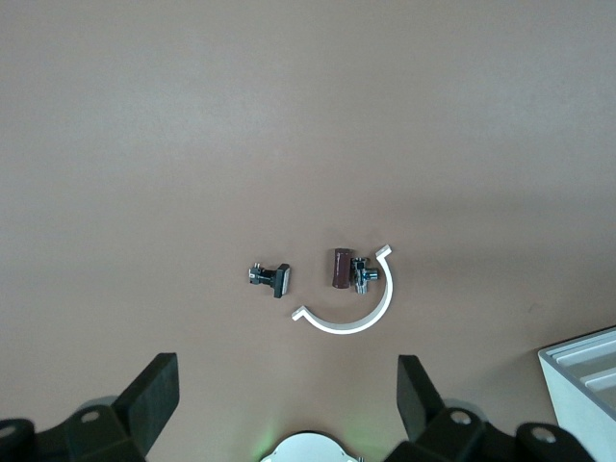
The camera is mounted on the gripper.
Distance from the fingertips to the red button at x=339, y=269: 0.432 m.
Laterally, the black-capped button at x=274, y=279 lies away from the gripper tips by 0.049 m to the left.
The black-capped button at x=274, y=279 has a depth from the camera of 0.602 m.
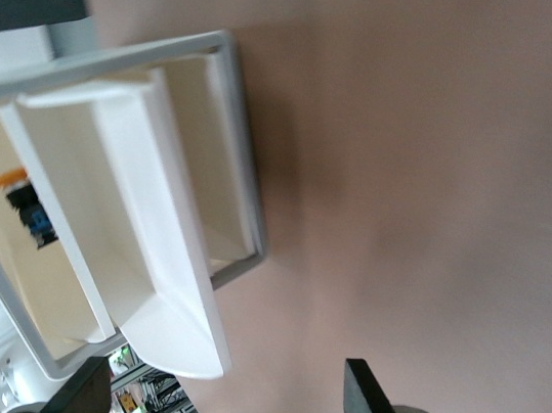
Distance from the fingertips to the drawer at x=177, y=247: 0.189 m.
